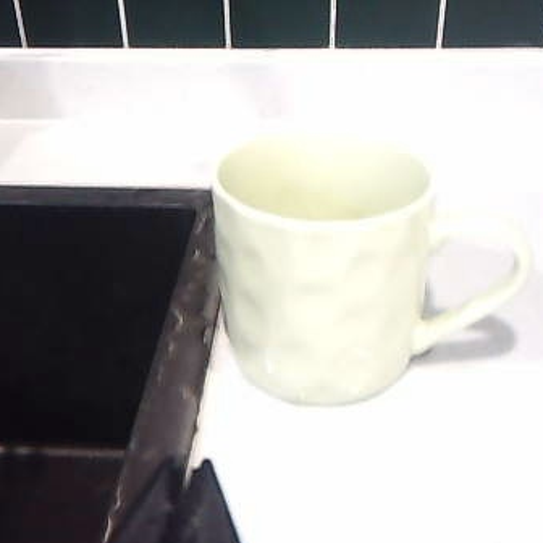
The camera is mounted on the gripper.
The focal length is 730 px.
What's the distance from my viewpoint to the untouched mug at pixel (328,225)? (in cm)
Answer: ~25.6 centimeters
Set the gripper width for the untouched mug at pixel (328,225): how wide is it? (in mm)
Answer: ~120 millimeters
